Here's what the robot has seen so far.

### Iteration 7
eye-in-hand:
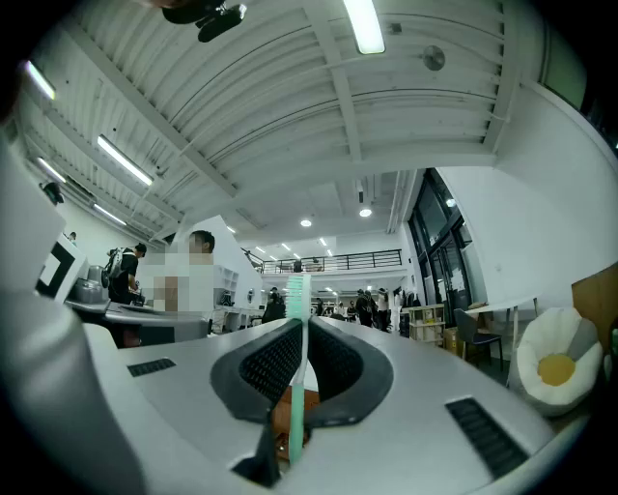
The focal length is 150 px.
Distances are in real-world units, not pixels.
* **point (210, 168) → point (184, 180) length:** 0.68m.
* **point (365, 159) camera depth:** 1.40m.

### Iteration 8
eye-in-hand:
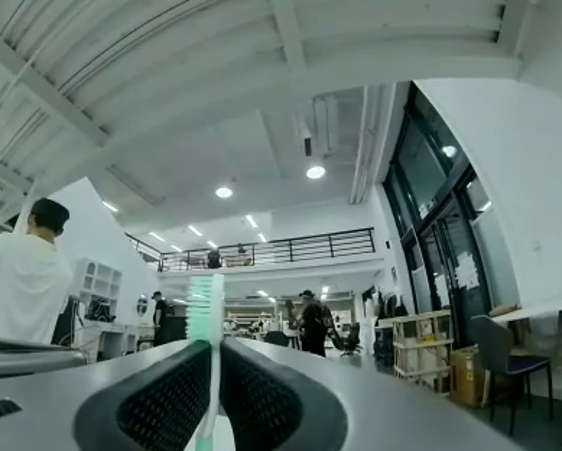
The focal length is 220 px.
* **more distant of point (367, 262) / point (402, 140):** Point (367, 262).
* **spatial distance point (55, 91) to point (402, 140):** 5.69m.
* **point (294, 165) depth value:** 6.50m.

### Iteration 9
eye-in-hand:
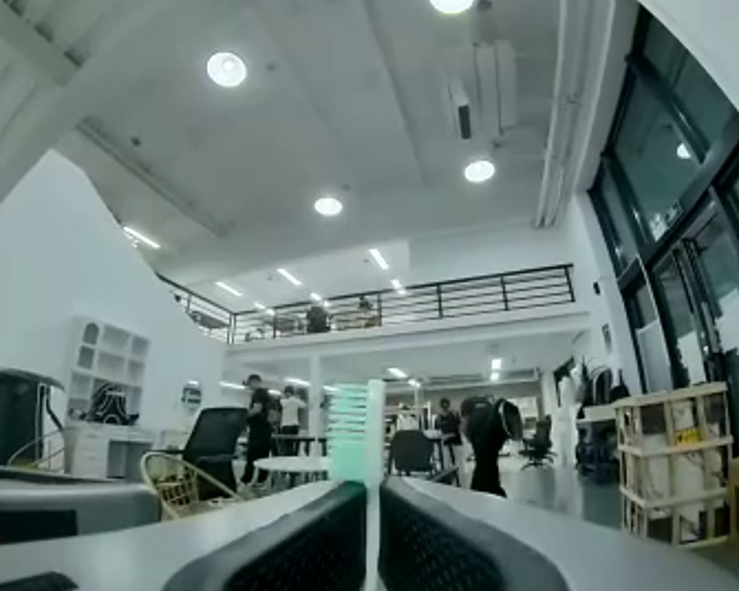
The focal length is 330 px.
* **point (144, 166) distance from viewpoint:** 5.64m.
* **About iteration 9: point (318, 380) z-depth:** 6.21m.
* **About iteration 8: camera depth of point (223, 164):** 6.20m.

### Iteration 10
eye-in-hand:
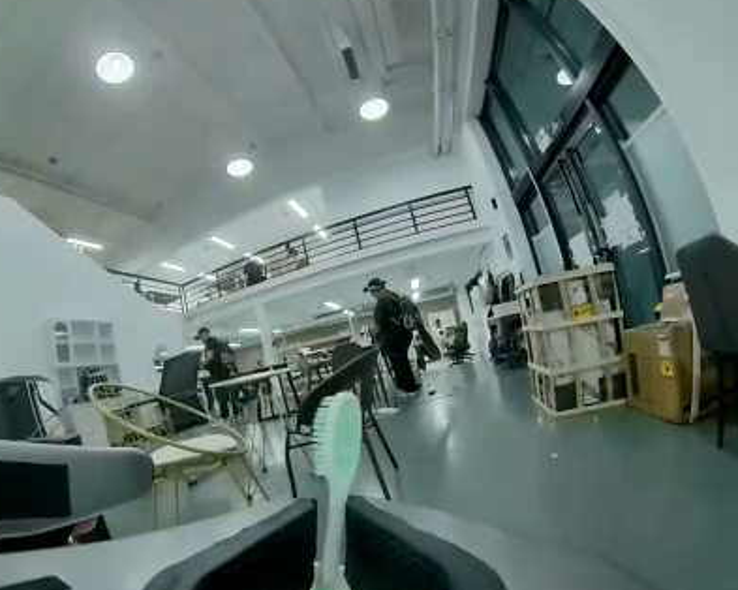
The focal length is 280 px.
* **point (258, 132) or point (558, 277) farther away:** Point (258, 132).
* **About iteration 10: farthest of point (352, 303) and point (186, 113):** Point (352, 303).
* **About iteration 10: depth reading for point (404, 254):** 5.68m.
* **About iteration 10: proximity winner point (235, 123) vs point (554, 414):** Point (554, 414).
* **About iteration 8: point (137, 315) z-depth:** 4.01m.
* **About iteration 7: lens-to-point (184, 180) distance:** 1.83m.
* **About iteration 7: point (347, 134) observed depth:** 1.22m.
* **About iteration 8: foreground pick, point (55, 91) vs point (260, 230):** Point (55, 91).
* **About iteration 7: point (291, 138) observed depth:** 1.39m.
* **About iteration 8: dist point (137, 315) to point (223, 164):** 4.77m.
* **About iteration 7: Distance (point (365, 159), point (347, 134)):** 0.34m.
